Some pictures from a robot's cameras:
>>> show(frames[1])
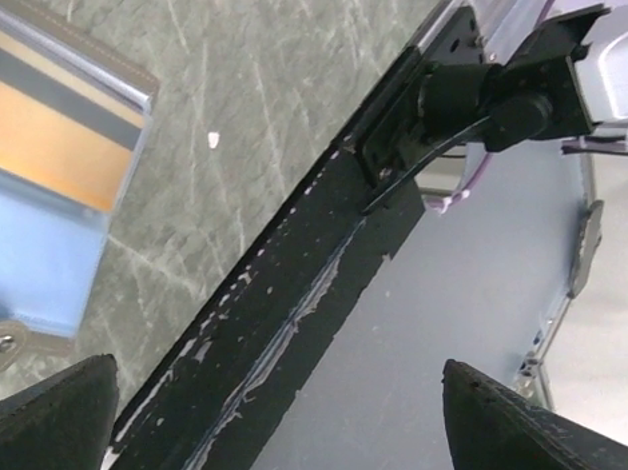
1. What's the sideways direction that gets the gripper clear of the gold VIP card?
Right.
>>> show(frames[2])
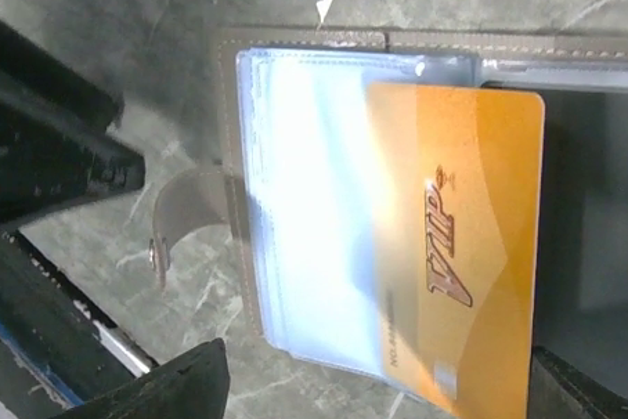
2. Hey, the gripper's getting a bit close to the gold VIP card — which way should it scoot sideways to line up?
Right.
